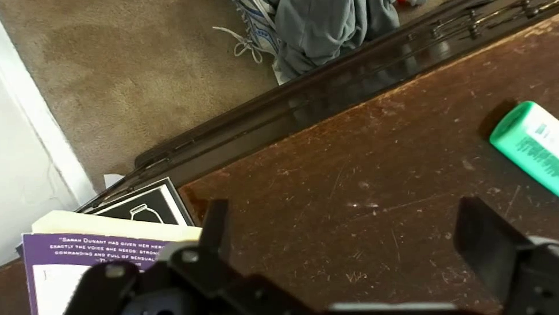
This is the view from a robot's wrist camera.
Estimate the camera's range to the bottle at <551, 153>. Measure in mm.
291
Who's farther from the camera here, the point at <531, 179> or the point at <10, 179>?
point at <10, 179>
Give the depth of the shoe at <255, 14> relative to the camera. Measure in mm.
998
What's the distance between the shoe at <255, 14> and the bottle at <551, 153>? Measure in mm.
819
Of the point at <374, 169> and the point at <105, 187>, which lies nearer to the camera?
point at <374, 169>
